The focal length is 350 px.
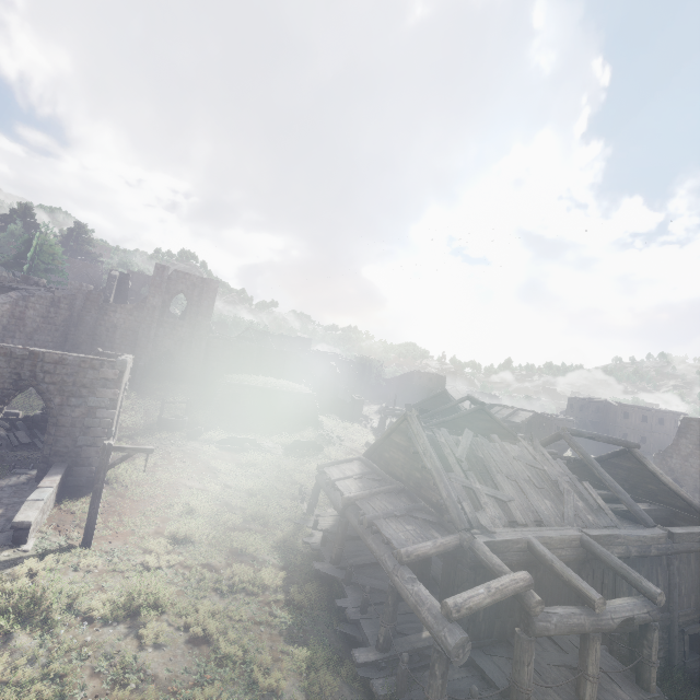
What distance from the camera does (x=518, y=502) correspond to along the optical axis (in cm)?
1316

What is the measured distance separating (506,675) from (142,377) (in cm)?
3407

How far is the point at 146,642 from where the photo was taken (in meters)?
8.18

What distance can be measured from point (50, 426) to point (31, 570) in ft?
21.6

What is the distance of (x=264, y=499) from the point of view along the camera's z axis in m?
18.7

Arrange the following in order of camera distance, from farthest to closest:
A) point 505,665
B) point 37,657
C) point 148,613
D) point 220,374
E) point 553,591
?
point 220,374 → point 553,591 → point 505,665 → point 148,613 → point 37,657

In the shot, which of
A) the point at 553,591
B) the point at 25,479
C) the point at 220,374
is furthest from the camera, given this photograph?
the point at 220,374

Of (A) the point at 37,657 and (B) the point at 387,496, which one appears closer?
(A) the point at 37,657

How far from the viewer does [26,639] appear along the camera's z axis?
7.39 metres

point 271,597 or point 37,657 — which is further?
point 271,597

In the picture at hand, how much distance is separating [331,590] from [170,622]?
5925mm

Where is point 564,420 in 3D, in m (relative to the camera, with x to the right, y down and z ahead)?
(27.00, 8.86, 43.97)

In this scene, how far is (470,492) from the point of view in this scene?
12875 mm

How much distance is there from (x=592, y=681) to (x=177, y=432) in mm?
23654

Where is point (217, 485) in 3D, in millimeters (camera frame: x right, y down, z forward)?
(-7214, 7333, 19000)

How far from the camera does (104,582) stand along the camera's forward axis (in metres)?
9.84

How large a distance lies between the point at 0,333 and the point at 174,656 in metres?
28.5

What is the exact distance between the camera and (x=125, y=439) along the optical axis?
21.6 meters

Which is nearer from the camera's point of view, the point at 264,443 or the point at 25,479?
the point at 25,479

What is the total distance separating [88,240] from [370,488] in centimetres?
8534

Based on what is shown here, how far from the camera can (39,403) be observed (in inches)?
911

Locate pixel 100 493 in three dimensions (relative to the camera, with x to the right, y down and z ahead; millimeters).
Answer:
(-8223, 4732, 11516)

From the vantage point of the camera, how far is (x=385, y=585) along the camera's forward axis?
1268cm
